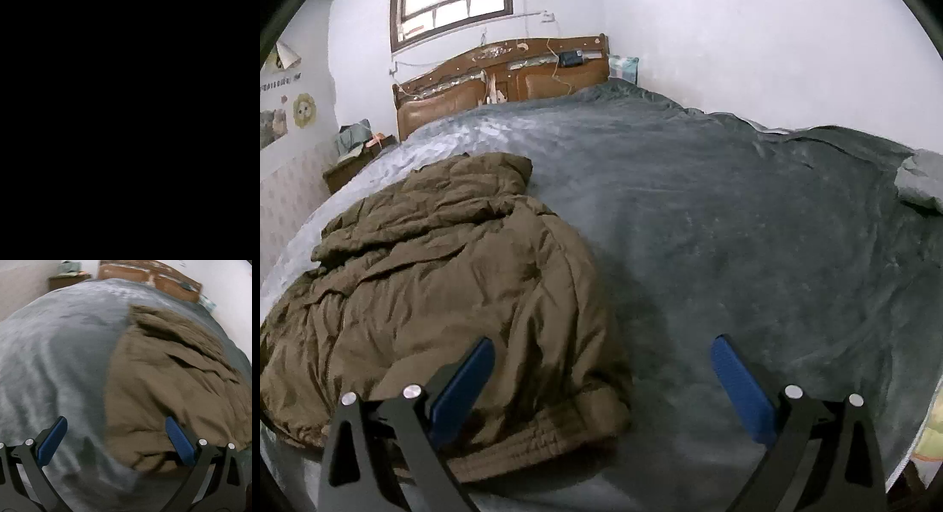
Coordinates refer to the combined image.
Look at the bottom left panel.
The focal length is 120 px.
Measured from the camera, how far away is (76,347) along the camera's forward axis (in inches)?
9.79

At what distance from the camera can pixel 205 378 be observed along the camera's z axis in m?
0.189

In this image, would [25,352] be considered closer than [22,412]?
No

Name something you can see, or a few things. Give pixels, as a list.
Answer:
- jacket [174,383]

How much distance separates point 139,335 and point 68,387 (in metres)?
0.206

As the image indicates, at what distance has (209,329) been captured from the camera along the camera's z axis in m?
0.807

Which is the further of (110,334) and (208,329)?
(208,329)

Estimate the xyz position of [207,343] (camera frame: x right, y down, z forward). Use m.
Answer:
(0.296, -0.151, 0.335)

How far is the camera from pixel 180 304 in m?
1.177

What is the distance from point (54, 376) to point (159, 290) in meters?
1.829

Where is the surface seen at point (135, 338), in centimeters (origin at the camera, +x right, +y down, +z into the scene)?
(2.3, -10.1, 24.0)

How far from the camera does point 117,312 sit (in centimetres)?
39.1

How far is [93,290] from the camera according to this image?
25.42 inches

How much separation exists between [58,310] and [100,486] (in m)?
0.558

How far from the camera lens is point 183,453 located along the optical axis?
7.4cm

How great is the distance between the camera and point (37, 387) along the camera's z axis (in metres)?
0.176

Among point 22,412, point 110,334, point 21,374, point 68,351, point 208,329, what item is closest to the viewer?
point 22,412

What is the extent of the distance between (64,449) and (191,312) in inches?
60.98
